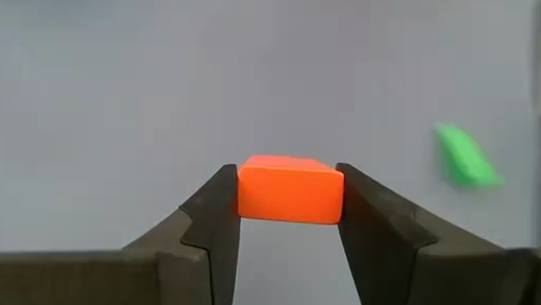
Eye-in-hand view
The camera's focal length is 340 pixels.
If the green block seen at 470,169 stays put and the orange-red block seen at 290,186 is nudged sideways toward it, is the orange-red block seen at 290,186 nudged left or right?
Right
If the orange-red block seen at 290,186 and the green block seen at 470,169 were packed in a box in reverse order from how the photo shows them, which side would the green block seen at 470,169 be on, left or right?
Left
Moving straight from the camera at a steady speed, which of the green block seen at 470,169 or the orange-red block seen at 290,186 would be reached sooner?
The orange-red block
